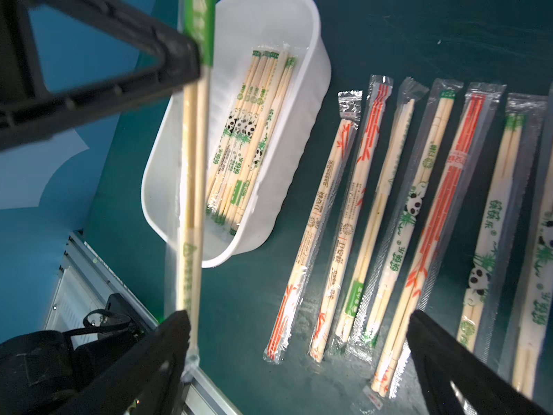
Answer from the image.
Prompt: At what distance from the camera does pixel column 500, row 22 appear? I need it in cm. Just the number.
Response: 16.5

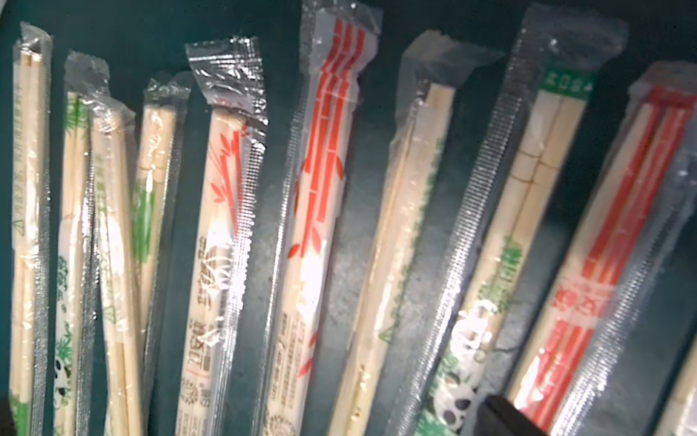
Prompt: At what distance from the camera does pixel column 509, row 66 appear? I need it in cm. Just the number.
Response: 13.0

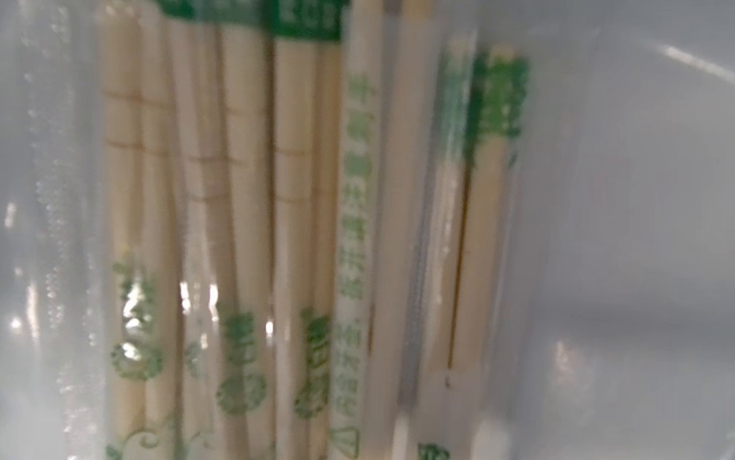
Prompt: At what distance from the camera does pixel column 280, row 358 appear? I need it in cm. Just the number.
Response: 8.8

